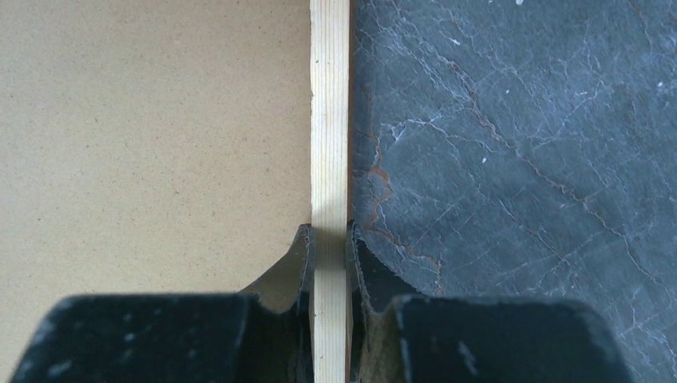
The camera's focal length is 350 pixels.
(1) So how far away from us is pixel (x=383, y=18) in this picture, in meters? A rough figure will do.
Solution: Its depth is about 0.14 meters.
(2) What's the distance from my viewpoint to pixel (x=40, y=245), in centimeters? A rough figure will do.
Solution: About 17 centimeters.
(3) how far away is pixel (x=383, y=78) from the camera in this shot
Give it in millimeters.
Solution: Roughly 146 millimeters.
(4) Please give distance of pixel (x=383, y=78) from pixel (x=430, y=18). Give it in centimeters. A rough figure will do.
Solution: roughly 3 centimeters
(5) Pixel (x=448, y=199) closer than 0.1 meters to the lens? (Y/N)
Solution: N
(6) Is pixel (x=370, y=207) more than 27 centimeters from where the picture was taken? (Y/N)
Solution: N
